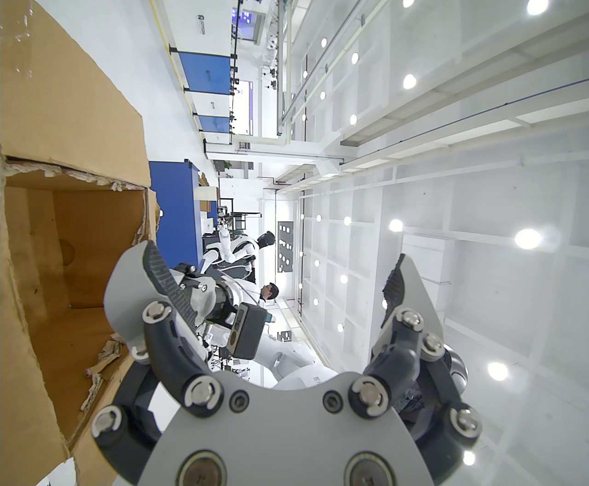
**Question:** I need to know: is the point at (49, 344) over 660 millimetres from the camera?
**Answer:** no

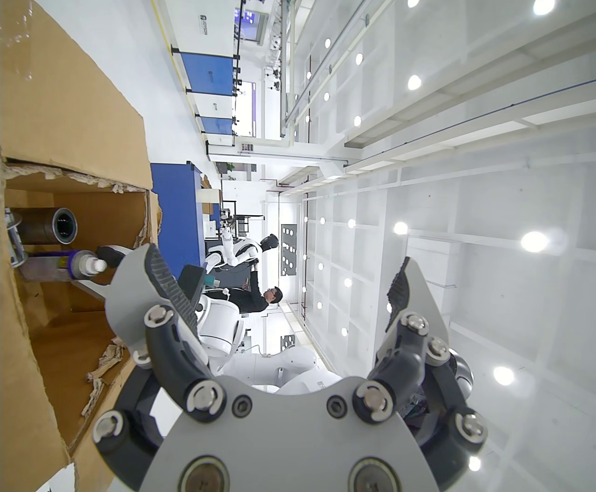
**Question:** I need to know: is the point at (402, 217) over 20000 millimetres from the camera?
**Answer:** no

